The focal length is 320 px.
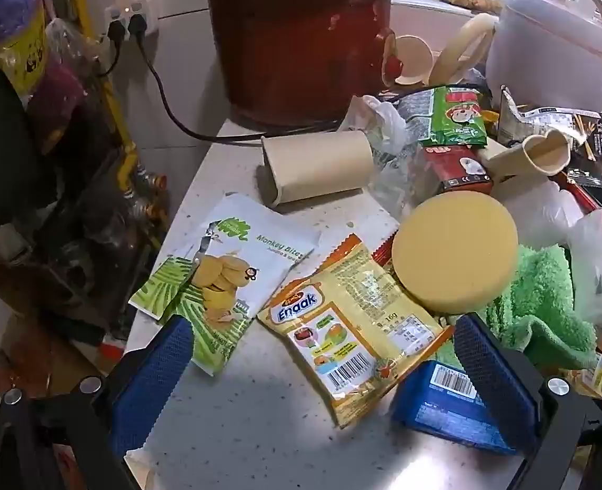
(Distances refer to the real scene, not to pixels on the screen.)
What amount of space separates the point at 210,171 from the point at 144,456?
0.902 ft

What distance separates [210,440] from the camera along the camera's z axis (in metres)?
0.177

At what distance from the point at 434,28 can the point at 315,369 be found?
0.507 m

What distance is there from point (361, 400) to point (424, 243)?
0.363ft

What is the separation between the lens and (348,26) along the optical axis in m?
0.256

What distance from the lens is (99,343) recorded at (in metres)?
0.913

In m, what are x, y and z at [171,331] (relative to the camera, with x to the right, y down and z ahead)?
(-0.043, 0.028, 0.098)

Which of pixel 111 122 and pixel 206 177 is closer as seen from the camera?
pixel 206 177

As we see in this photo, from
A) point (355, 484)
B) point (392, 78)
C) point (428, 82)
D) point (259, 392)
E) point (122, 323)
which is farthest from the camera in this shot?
point (122, 323)

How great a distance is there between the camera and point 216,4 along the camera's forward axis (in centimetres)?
25.5

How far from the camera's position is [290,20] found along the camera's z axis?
24.6 centimetres

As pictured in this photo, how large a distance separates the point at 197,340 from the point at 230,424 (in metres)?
0.063

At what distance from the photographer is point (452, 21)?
380 millimetres

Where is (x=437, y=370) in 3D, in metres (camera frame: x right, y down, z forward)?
(0.080, 0.075, 0.171)

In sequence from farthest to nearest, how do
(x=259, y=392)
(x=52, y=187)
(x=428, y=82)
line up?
(x=52, y=187), (x=428, y=82), (x=259, y=392)

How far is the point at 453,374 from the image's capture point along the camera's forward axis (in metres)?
0.167

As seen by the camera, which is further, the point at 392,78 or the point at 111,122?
the point at 111,122

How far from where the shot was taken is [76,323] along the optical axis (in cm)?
88.6

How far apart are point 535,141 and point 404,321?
0.577 feet

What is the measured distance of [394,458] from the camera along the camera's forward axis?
162 millimetres

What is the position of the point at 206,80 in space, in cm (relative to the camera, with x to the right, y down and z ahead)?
(-18.1, -29.9, 52.7)

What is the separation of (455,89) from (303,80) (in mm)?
174

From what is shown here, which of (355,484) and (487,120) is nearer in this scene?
(355,484)
